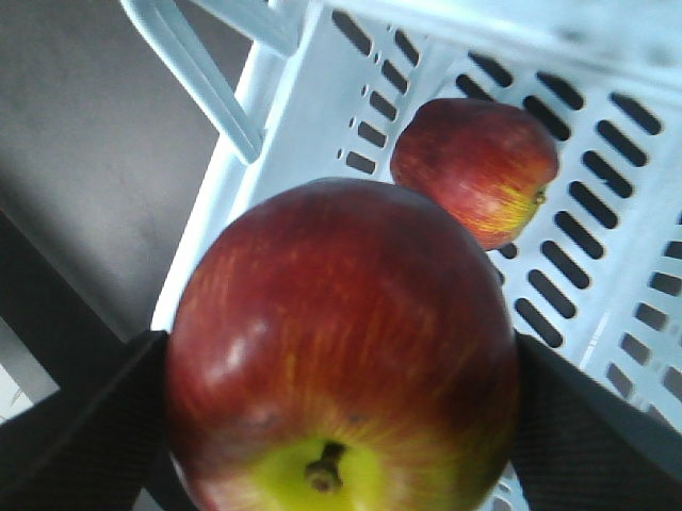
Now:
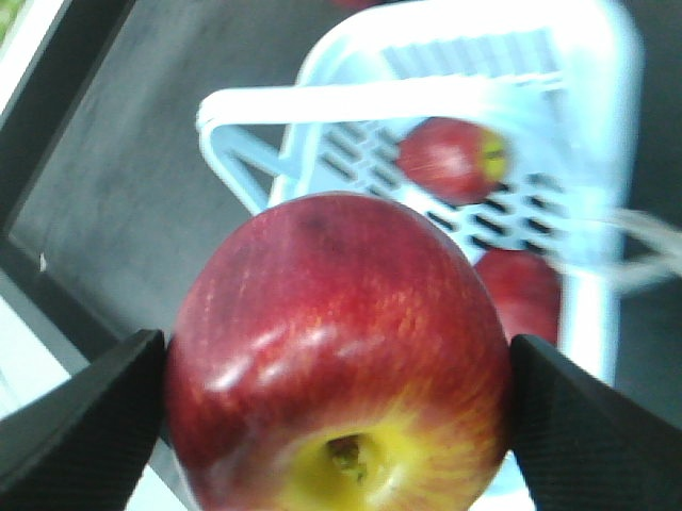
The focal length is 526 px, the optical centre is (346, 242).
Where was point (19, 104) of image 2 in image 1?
out of view
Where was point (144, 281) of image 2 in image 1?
[22, 120]
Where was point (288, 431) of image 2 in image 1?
moved
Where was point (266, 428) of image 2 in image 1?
moved
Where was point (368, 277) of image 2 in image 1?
moved
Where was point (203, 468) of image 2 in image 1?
on the gripper
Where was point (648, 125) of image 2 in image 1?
out of view
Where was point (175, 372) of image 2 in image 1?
on the gripper
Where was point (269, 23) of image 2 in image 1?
out of view
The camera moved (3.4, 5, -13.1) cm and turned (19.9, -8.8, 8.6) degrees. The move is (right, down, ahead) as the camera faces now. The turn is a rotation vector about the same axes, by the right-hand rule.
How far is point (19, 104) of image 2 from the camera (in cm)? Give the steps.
In image 1: out of view, so can't triangulate
Depth ≈ 72.6 cm
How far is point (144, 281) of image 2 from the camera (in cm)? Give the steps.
In image 1: (22, 120)
Lens distortion: small
Corrected for the turn = (22, 120) rotated by (-19.9, 8.8, -8.6) degrees = (126, 347)
Shift in y = 347 − 281 = 66 px
Pixels from centre = 347 − 242 = 105 px
Depth = (focal length × move down − pixels from centre × move ahead) / shift = (526 × 5 − 105 × (-13.1)) / 66 = (2630 − (-1375.5)) / 66 = 4005.5 / 66 = 60.7 cm
